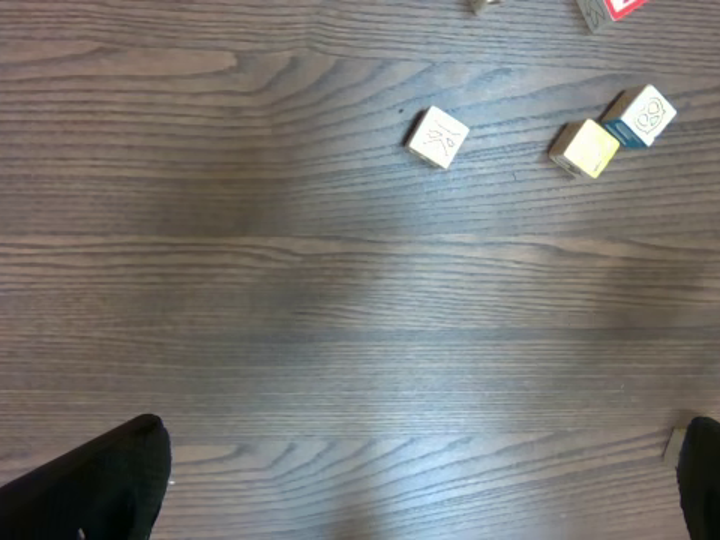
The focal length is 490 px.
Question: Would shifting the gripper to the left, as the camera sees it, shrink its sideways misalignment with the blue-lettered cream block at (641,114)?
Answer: no

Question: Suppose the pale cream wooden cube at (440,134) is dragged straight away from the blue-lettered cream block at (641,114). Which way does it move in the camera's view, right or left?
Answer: left

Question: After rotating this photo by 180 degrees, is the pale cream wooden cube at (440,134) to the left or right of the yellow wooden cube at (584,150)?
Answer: right

